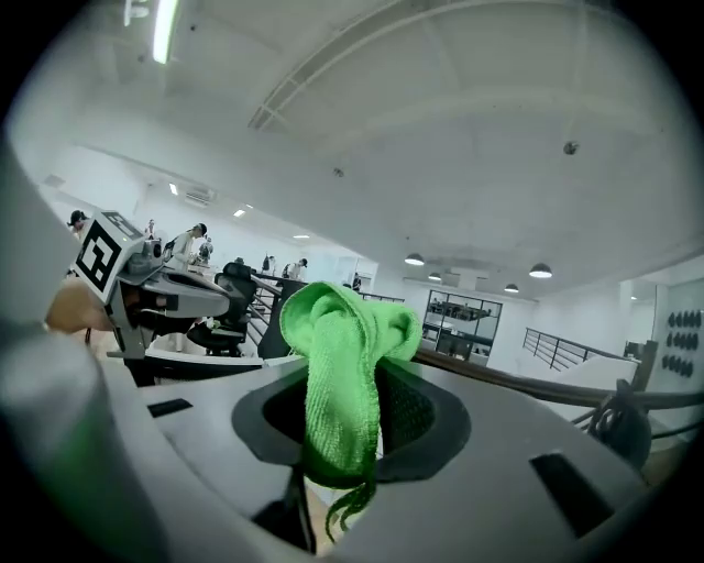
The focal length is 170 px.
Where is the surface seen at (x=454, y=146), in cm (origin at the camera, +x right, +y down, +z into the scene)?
(151.3, -196.0, 187.6)

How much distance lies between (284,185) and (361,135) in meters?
1.551

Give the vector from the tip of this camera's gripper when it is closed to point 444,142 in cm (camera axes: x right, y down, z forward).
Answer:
(135.8, -205.8, 176.8)

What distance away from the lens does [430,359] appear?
0.687 metres

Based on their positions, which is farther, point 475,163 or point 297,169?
point 297,169

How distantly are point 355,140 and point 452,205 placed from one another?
2.250 m

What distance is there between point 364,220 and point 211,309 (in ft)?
13.495

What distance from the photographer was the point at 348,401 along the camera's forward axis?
2.82 inches

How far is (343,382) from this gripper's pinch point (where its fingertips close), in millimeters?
33

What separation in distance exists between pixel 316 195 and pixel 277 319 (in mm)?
2754

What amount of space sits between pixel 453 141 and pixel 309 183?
8.268 feet

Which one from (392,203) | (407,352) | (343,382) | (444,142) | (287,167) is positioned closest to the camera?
(343,382)

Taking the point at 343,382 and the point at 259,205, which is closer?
the point at 343,382

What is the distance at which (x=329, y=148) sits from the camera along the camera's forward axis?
2.492 metres

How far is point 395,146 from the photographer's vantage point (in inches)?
87.38

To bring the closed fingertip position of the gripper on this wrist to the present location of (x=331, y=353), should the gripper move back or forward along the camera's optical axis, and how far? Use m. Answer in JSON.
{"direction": "back", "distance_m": 0.029}

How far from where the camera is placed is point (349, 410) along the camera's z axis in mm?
70

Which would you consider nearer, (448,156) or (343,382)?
(343,382)

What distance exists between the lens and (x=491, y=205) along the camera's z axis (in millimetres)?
2561

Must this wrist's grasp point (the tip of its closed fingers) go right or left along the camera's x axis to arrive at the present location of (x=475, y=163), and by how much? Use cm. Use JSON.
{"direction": "right", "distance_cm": 193.6}

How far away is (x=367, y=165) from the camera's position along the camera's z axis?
269.9cm

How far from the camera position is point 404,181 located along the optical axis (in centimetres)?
285.2

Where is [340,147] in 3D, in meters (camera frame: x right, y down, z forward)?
(-0.226, -2.244, 2.445)

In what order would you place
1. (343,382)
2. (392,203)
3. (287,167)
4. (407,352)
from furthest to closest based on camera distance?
1. (392,203)
2. (287,167)
3. (407,352)
4. (343,382)

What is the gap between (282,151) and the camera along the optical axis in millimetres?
2287

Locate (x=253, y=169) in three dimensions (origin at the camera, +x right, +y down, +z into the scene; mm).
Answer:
(-1635, -1767, 2204)

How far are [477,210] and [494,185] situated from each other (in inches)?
28.25
